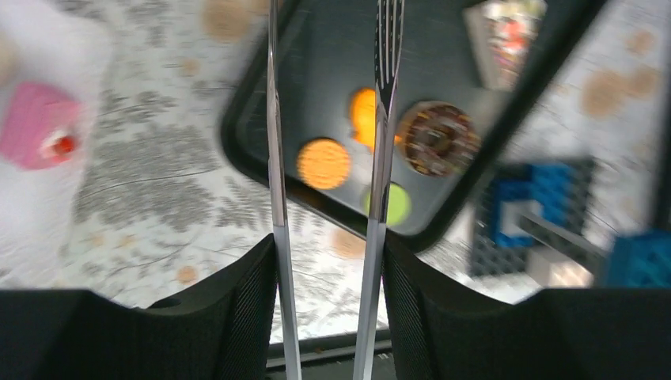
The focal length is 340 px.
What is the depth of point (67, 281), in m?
0.339
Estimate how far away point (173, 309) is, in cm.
6.6
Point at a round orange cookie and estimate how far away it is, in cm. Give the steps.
Position in the image: (324, 162)
Edges: (297, 164), (350, 164)
Apparent size = 350 − 297 = 53 px
Real size ≈ 4.9 cm
Distance from the camera = focal length × real size / apparent size = 340 × 4.9 / 53 = 31.4 cm
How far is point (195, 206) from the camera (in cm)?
33.2
